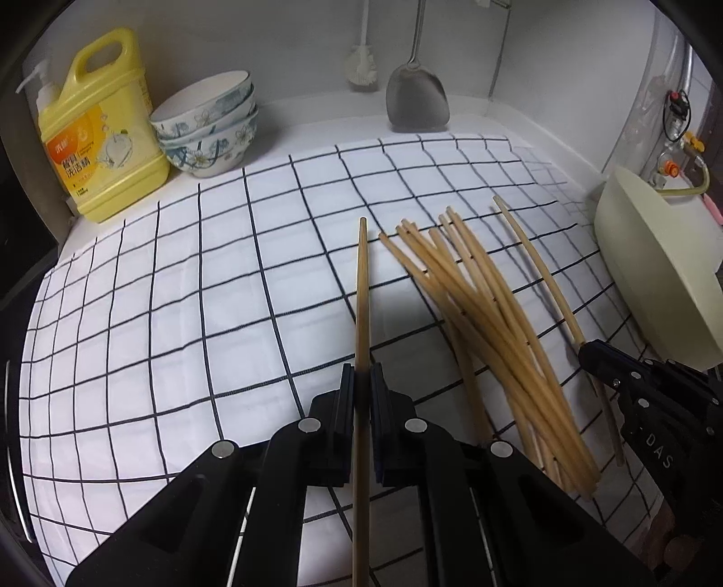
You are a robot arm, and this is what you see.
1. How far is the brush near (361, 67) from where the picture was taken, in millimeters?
276
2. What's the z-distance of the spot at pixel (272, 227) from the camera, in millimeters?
206
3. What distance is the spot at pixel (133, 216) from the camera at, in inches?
8.0
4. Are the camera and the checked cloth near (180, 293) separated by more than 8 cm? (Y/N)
Y
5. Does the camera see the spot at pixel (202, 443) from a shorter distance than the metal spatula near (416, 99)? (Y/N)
Y
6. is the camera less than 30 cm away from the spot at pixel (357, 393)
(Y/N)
Y
